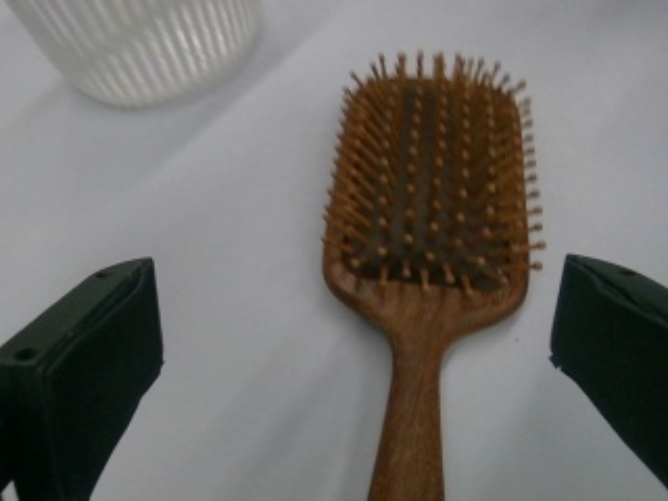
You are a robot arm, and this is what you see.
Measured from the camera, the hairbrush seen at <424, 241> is 176 millimetres away.
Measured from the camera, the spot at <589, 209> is 208 millimetres away.
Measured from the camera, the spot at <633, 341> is 77 millimetres away.
